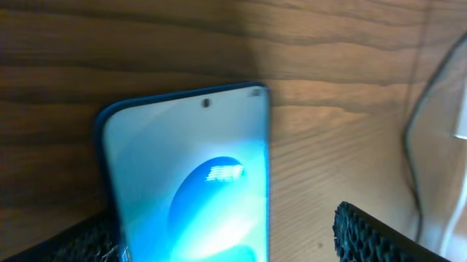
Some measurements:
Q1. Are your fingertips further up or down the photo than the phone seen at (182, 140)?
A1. down

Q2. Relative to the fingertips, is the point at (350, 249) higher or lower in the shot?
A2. lower

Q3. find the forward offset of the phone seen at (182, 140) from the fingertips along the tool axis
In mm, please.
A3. 10mm

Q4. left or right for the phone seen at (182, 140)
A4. left

